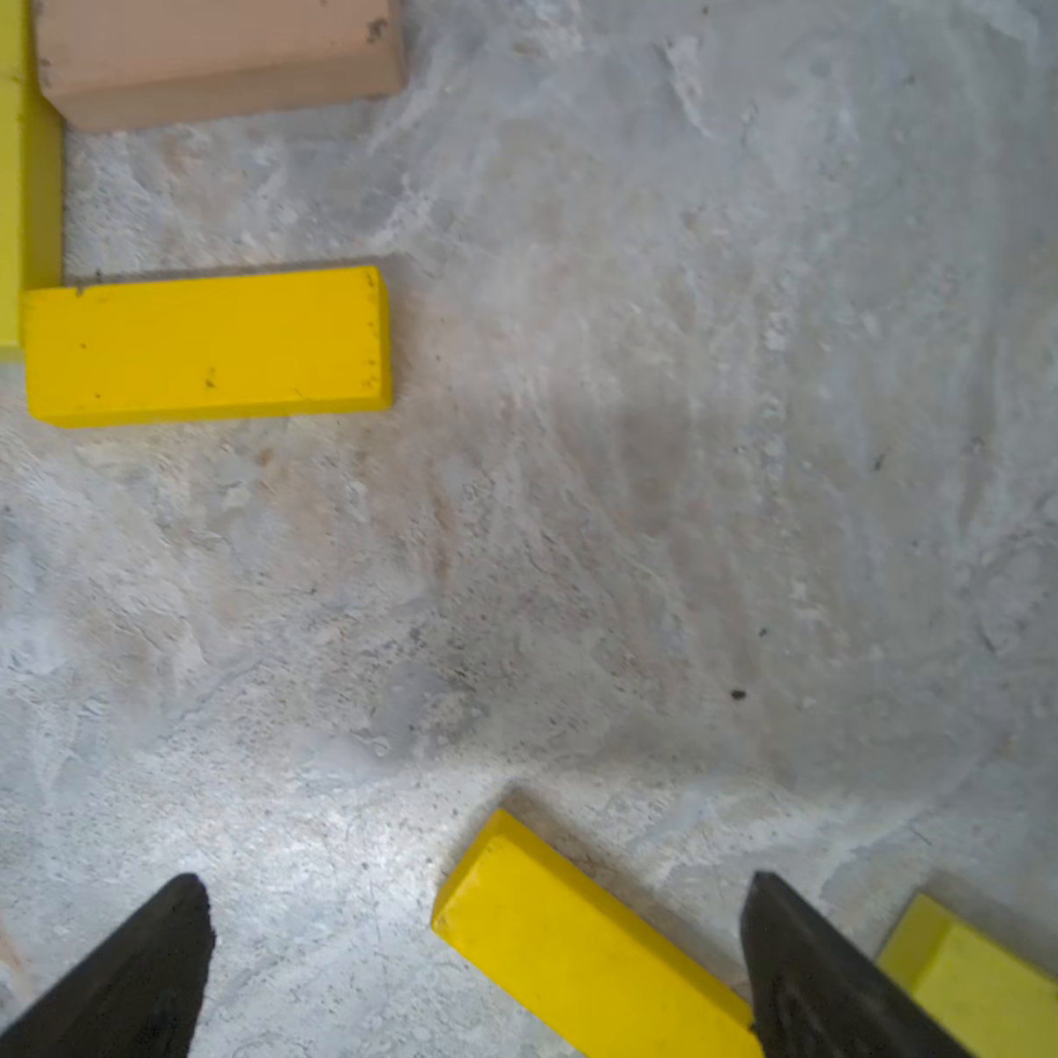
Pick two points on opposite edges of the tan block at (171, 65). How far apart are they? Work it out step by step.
Physical size ~ 9.1 cm
Edge pixels: (39, 65), (404, 65)
Apparent size = 404 - 39 = 365 px
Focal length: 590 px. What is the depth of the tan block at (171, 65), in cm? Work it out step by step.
Depth = focal length * physical size / apparent size = 590 * 9.1 / 365 = 14.7 cm
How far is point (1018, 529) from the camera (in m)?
0.148
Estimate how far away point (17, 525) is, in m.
0.167
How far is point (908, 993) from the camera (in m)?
0.140
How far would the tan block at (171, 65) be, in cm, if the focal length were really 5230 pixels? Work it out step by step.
Depth = focal length * physical size / apparent size = 5230 * 9.1 / 365 = 130.4 cm
